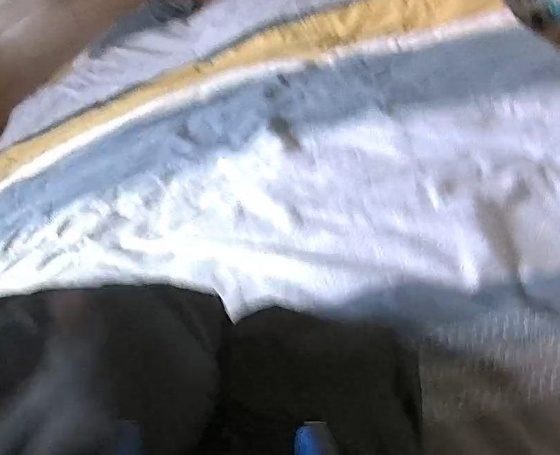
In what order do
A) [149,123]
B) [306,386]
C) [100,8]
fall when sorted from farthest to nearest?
[100,8], [149,123], [306,386]

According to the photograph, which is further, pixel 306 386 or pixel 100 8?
pixel 100 8

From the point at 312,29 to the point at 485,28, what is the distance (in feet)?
1.258

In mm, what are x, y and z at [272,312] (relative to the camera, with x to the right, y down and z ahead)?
(-5, 54, 269)

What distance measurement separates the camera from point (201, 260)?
0.418m

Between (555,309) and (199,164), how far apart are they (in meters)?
0.479

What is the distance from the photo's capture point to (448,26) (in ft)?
2.667

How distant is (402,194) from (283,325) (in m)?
0.213

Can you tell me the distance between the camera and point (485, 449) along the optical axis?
0.197 meters

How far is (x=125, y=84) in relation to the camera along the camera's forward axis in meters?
1.074

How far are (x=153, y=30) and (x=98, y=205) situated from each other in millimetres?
749

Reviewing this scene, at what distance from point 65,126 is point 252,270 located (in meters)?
0.956

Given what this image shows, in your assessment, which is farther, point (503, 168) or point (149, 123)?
point (149, 123)

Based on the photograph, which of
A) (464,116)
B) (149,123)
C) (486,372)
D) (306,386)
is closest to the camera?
(306,386)

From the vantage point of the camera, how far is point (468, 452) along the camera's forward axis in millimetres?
200

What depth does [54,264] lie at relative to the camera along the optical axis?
1.727 feet

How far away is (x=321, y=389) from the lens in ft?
0.621

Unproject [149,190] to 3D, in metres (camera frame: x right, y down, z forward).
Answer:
(-0.181, -0.056, 0.586)

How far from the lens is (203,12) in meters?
1.068

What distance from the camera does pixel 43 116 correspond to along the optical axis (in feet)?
3.705

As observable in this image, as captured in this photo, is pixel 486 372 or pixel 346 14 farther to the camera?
pixel 346 14

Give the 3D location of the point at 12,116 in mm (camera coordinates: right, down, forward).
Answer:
(-874, -426, 1227)

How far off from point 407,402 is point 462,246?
167 mm
